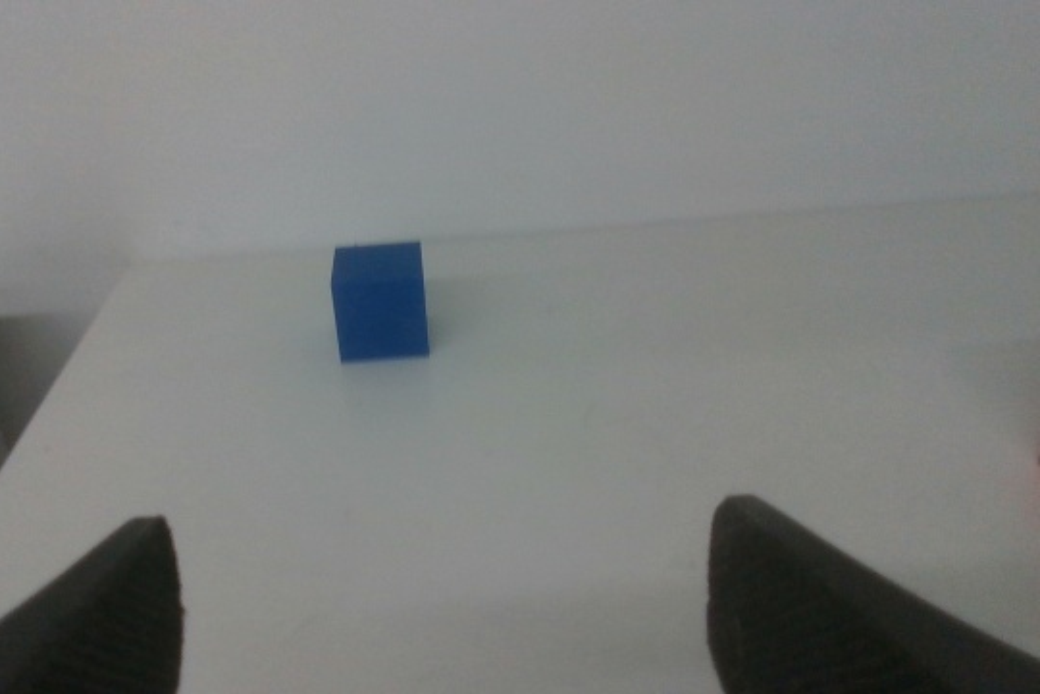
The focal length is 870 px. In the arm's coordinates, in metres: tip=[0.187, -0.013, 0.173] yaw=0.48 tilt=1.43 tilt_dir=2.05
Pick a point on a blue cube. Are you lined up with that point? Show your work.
Blue cube: pixel (384, 301)
Spot straight below the gripper: below the image
Gap right in the image ~ -0.030 m
Gap up in the image ~ 0.338 m
Image right, in the arm's axes = (cos(yaw), sin(yaw)) = (cos(0.48), sin(0.48)) = (0.887, 0.462)
Image up, in the arm's axes = (-sin(yaw), cos(yaw)) = (-0.462, 0.887)
Move = gap right * image right + gap up * image up = -0.030 * (0.887, 0.462) + 0.338 * (-0.462, 0.887) = (-0.183, 0.286) m
New position = tip + move = (0.187, -0.013) + (-0.183, 0.286) = (0.004, 0.273) m
Distance to move = sqrt((-0.183)**2 + 0.286**2) = 0.340 m
Lined up (within 0.02 m)? 0.340 >= 0.02, so no
